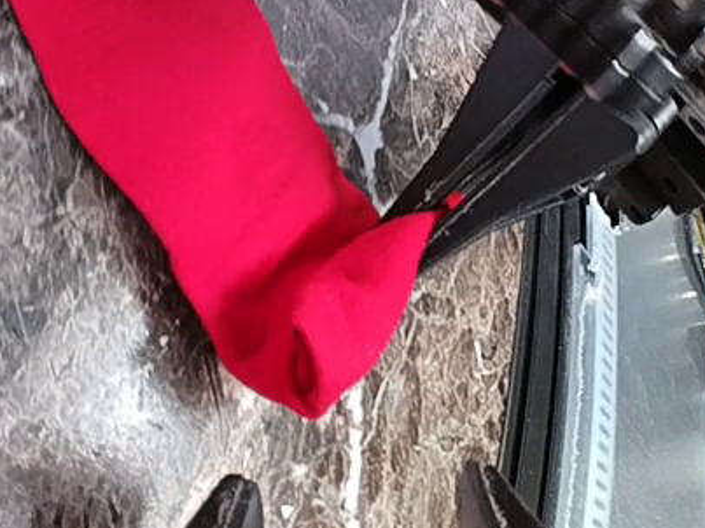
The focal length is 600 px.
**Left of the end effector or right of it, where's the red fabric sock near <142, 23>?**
Left!

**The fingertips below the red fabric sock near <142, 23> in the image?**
Yes.

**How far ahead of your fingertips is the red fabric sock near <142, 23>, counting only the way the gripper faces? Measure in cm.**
8.7 centimeters from the fingertips.

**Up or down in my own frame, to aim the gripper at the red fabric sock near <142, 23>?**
Move up.

